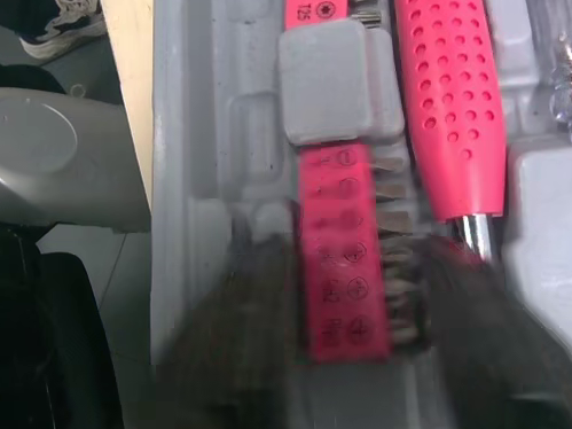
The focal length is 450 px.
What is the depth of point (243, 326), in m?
0.068
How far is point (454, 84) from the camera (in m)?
0.102
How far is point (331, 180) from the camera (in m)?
0.102
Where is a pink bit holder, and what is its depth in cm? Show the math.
Location: (344, 270)
Edge pixels: (331, 146), (350, 359)
Size in the image = √((350 − 331)² + (359 − 146)²) = 214 px
Physical size ≈ 4.7 cm
Distance = focal length × physical size ÷ size in the image = 450 × 4.7 ÷ 214 = 9.9 cm
